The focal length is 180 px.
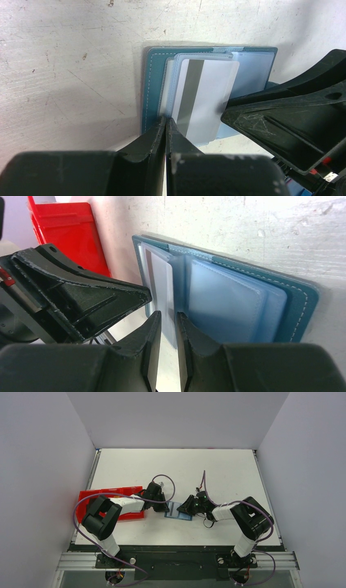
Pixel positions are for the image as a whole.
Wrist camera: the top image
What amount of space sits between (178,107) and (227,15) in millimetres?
87

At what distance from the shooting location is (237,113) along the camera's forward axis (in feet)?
0.491

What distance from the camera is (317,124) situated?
14.0 cm

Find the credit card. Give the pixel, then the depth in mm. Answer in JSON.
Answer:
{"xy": [207, 98], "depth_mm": 157}

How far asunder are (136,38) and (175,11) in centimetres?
3.3

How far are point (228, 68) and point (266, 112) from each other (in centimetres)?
4.8

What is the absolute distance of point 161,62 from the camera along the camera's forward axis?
12.8cm

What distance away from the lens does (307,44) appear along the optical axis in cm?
23.8

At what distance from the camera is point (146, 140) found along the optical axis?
9.0 cm

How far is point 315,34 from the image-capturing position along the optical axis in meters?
0.239

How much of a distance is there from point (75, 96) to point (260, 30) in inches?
6.93

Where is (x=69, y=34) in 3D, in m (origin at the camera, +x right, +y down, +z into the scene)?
(-0.055, -0.035, 0.094)

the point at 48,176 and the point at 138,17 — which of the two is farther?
the point at 138,17

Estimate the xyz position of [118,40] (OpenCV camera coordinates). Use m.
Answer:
(-0.033, -0.037, 0.109)

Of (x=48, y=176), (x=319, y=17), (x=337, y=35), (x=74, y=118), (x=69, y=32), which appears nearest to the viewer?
(x=48, y=176)

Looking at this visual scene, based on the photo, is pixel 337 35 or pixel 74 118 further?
pixel 337 35

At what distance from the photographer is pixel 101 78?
0.371ft

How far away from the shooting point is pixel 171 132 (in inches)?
4.05
